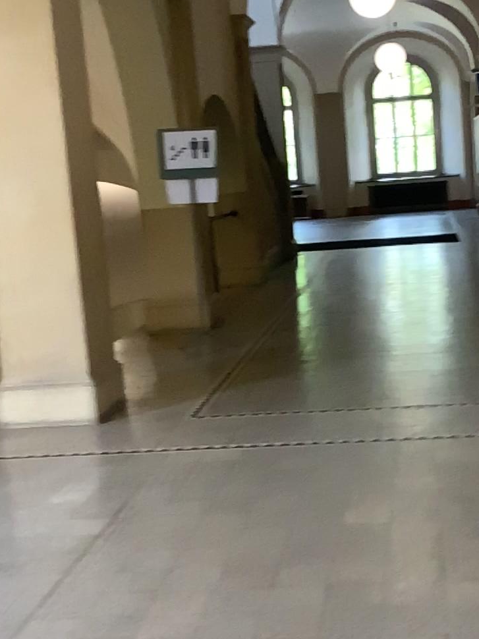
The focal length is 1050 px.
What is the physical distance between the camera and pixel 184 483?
501 centimetres

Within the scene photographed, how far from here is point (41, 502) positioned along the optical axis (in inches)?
191

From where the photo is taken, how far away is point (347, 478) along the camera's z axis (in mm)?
4922

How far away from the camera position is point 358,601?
3.58m

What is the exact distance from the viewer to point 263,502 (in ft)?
15.3
